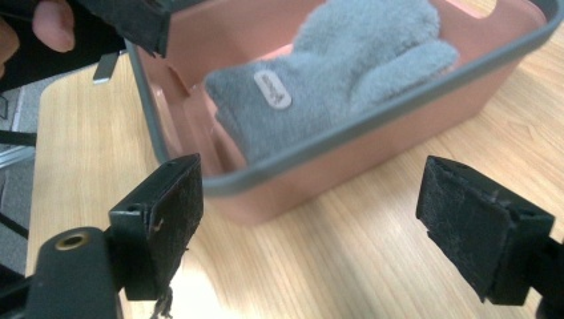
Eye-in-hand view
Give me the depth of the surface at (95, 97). 32.2 cm.
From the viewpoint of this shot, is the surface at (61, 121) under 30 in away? Yes.
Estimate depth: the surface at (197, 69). 29.3 cm.
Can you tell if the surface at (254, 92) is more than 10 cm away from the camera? Yes.
